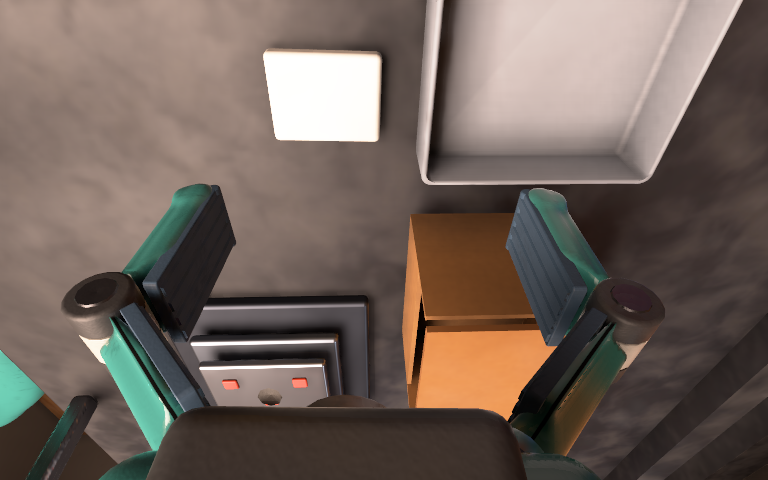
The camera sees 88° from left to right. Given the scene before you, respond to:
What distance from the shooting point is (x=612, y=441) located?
53.4 centimetres

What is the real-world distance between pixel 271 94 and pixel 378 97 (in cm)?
5.7

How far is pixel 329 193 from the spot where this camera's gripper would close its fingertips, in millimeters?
133

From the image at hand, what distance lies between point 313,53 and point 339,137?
0.046 metres

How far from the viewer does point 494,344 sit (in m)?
0.212

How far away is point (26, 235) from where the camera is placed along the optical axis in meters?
0.276

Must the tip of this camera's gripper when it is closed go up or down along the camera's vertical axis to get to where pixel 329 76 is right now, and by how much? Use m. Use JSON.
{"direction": "up", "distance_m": 0.076}

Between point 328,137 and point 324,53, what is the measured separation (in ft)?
0.146

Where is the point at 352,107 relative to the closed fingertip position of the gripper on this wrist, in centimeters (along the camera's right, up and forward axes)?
(-1.3, 6.3, 8.0)

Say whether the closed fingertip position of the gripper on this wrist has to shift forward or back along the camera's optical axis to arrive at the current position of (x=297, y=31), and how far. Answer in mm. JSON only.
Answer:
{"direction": "forward", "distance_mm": 64}

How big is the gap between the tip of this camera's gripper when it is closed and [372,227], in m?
0.147

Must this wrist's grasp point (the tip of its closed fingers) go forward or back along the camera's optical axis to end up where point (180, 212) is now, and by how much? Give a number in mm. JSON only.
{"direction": "back", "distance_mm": 22}

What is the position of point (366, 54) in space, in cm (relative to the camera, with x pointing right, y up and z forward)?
(-0.9, 9.4, 20.1)

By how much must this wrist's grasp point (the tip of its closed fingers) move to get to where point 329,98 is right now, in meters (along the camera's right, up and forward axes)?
(-0.025, 0.067, 0.076)

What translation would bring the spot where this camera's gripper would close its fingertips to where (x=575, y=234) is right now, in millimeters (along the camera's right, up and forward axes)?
(58, -7, -25)

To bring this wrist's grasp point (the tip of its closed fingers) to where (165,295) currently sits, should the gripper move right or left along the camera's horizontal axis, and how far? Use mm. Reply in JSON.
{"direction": "left", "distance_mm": 49}

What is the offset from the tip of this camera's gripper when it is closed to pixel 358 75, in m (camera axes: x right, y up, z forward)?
(-0.009, 0.076, 0.069)

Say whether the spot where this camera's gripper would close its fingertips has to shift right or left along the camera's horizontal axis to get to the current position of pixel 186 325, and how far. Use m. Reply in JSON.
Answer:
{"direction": "left", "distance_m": 0.049}

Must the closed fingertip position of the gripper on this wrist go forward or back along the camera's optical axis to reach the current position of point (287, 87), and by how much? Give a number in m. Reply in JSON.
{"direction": "forward", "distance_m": 0.072}

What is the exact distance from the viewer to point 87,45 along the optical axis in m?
0.200
